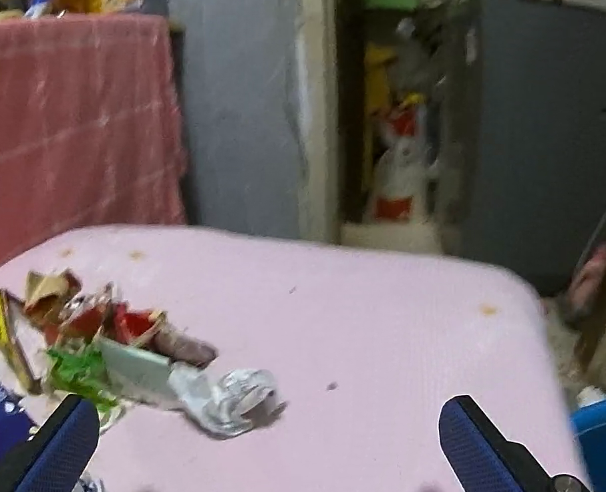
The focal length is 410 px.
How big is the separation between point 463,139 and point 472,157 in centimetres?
12.1

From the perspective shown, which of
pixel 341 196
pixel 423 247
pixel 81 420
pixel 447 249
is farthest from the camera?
pixel 423 247

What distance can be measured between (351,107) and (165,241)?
1.249m

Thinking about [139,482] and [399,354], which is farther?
[399,354]

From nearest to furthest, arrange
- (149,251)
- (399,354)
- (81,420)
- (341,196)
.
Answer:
1. (81,420)
2. (399,354)
3. (149,251)
4. (341,196)

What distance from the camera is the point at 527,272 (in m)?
1.096

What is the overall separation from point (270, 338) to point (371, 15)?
5.333 feet

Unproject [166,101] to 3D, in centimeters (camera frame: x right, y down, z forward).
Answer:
(-21.6, -23.7, 61.1)

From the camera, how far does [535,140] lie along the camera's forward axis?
36.37 inches

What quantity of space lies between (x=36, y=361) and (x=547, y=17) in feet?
3.826

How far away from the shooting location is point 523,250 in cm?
106.6

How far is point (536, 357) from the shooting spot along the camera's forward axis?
0.682 ft

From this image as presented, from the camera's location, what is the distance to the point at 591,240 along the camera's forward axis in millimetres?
969

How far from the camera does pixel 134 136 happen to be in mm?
544

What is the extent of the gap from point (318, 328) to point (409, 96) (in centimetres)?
151.1

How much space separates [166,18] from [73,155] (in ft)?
1.202

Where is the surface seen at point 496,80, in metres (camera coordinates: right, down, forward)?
(0.487, -0.416, 0.884)

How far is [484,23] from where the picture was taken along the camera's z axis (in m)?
0.828

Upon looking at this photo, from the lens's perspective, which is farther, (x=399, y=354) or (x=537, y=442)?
(x=399, y=354)

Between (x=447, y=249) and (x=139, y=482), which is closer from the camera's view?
(x=139, y=482)

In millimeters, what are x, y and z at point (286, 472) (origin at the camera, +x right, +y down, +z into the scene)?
(-5, 91, 148)

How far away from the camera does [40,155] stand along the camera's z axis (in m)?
0.380

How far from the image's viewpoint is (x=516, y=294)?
27.4 cm
